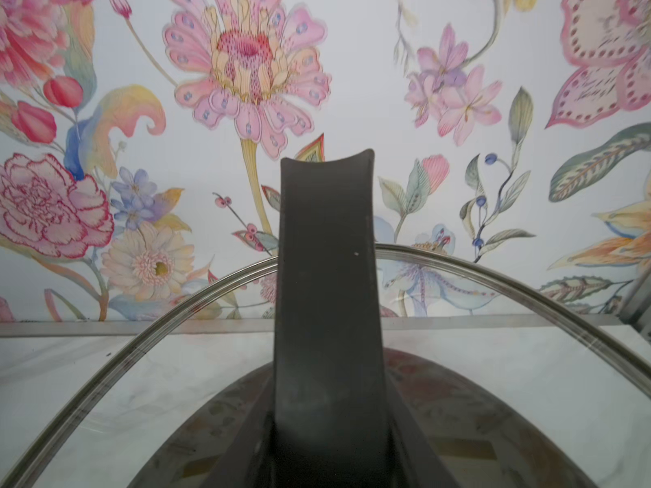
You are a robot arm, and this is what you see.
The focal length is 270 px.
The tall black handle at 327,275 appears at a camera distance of 8.7 cm.
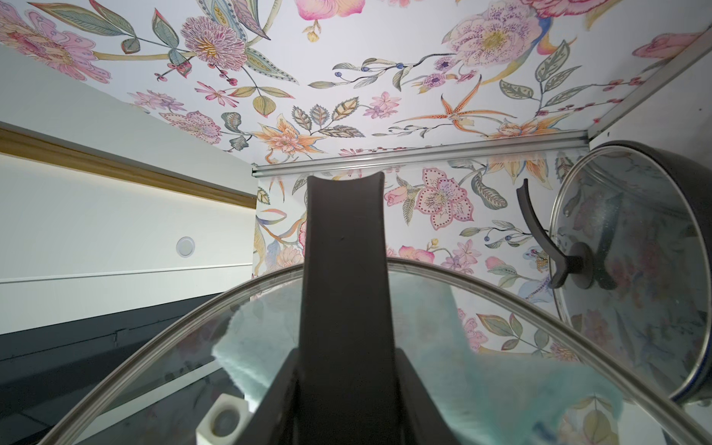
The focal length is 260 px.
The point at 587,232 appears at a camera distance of 41.0 cm.
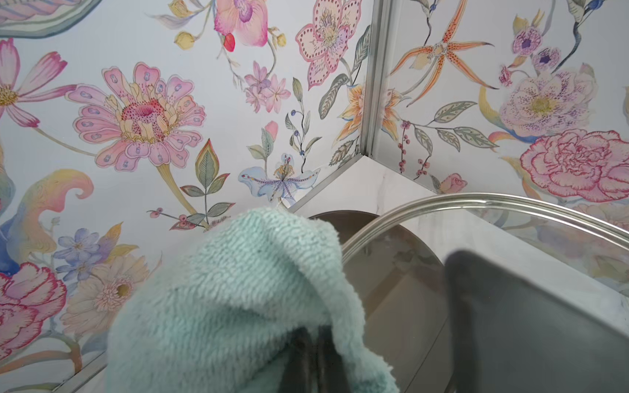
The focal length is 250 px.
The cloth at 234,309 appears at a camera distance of 8.8 cm.
